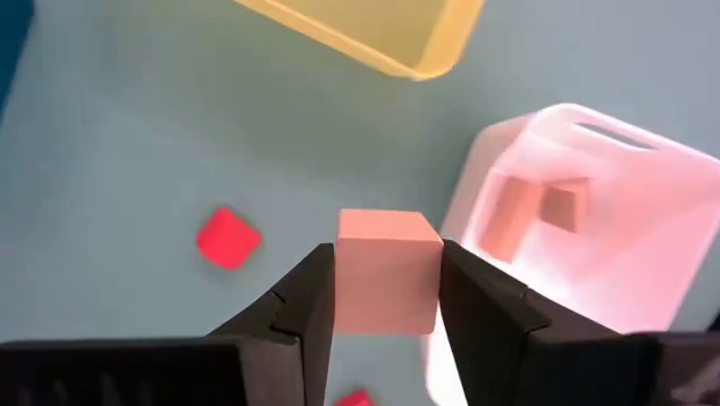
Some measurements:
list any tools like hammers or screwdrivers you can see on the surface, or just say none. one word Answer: none
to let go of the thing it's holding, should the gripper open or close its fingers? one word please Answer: open
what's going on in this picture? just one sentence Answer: a black gripper is holding a salmon-pink block above a grey surface, with red blocks below, a pale pink bin with a couple of blocks in it on the right and part of a yellow bin at the top.
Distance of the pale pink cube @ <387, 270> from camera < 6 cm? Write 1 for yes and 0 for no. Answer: 0
